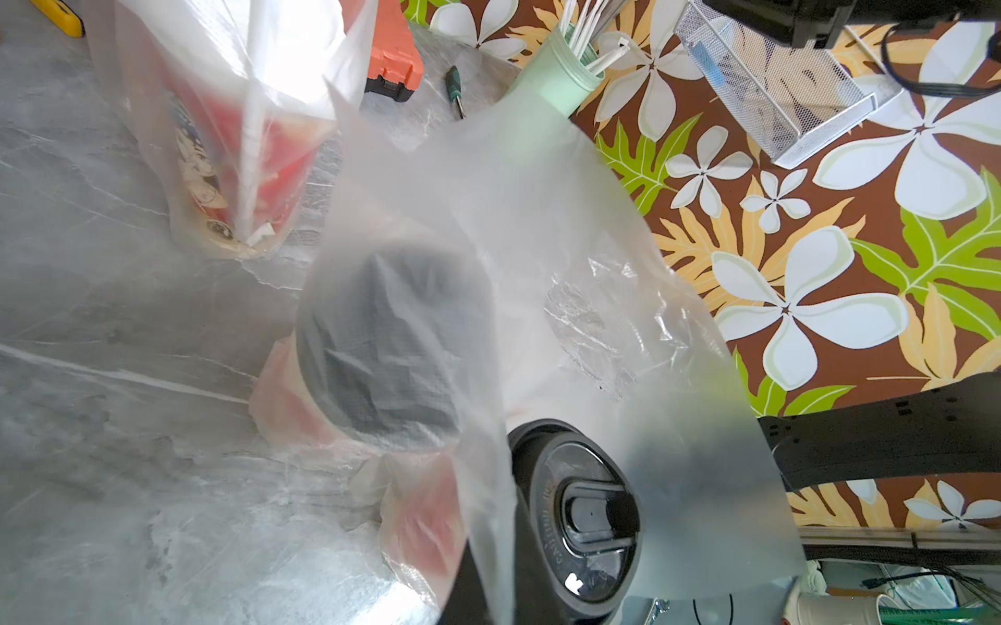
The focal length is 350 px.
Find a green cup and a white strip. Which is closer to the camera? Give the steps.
Green cup: at (554, 76), depth ≈ 52.9 cm
White strip: at (126, 376), depth ≈ 21.8 cm
Compare the depths: 21.8 < 52.9
Closer: white strip
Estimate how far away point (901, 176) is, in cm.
49.5
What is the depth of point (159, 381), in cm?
22.6
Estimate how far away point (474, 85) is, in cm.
61.0
